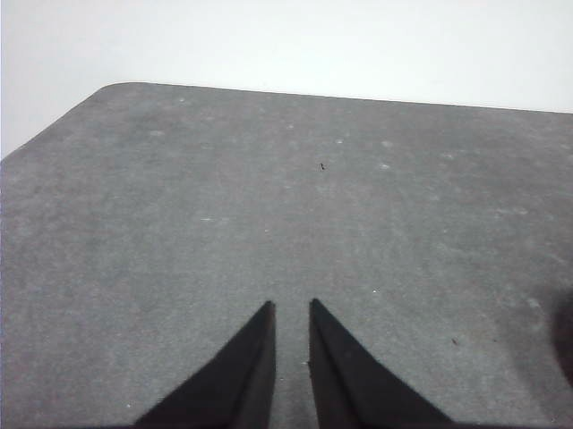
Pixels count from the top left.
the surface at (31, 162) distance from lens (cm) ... 43
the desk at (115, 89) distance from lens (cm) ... 65
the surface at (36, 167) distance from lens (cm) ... 43
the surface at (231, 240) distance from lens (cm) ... 34
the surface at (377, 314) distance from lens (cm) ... 29
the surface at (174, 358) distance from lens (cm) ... 24
